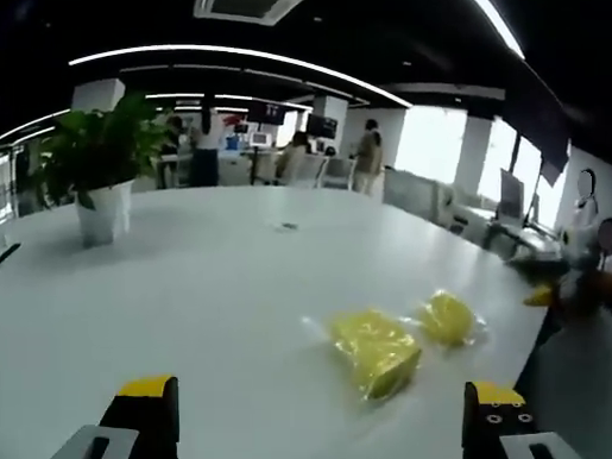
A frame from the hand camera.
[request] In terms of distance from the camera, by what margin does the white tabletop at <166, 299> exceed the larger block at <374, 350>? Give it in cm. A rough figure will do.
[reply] About 7 cm further away.
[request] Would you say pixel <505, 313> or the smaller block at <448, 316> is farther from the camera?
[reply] It would be pixel <505, 313>.
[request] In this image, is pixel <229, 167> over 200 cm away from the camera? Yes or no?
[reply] yes
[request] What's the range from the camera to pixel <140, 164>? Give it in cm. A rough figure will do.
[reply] Close to 47 cm.
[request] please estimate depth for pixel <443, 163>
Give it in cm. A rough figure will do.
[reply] Its depth is about 412 cm.
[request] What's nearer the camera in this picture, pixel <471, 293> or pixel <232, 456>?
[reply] Pixel <232, 456> is in front.
